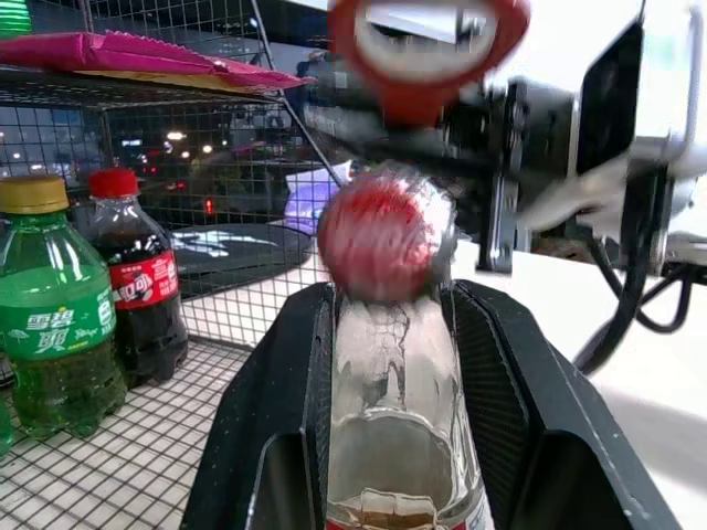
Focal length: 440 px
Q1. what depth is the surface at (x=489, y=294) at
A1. 8.7 cm.

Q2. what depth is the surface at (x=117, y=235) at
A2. 29.8 cm.

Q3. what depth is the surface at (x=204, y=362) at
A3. 36.6 cm.

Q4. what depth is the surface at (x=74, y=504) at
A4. 22.7 cm.

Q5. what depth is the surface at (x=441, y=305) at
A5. 8.8 cm.

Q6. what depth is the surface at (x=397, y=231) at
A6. 8.3 cm.

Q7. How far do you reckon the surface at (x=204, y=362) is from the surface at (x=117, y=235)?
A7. 12.8 cm.

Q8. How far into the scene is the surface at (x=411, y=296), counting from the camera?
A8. 8.5 cm.

